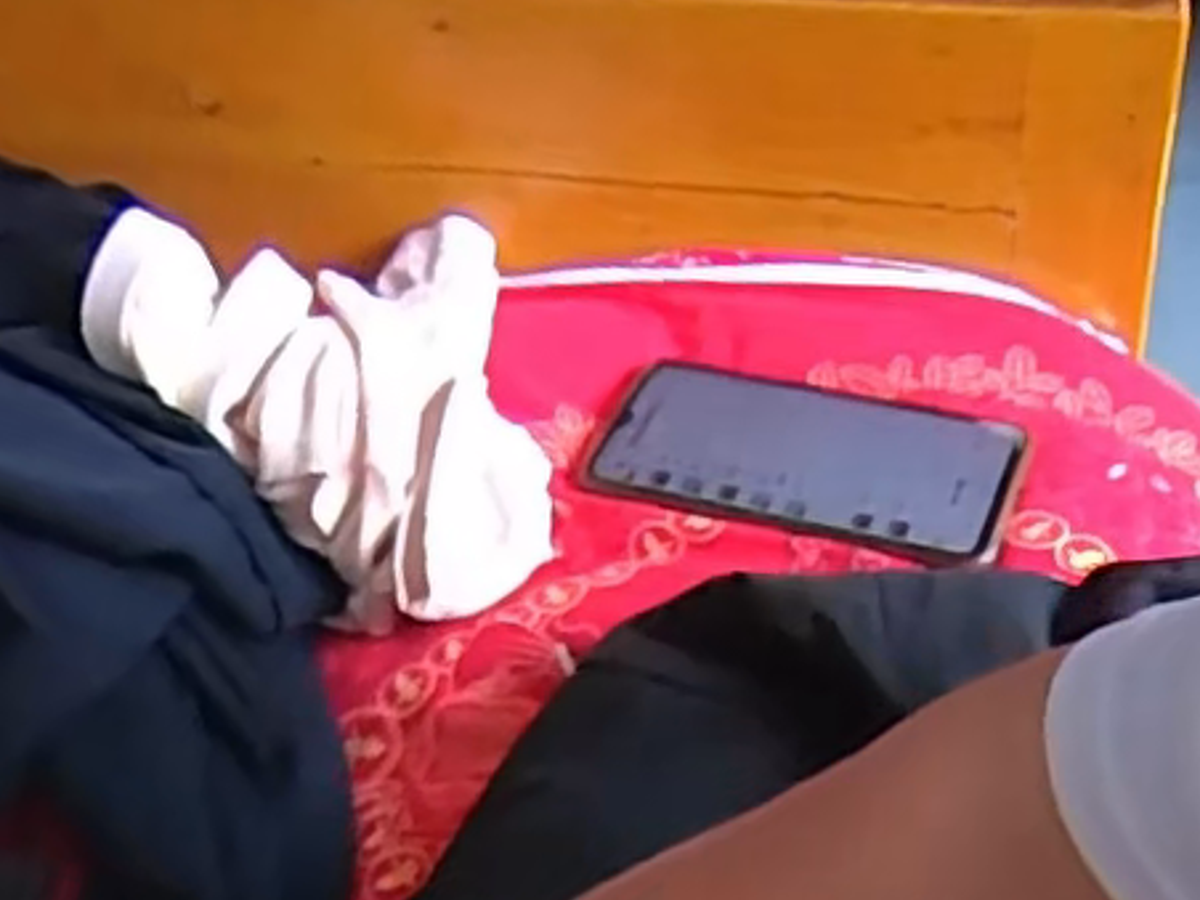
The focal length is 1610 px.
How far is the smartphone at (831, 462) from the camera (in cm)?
62.2
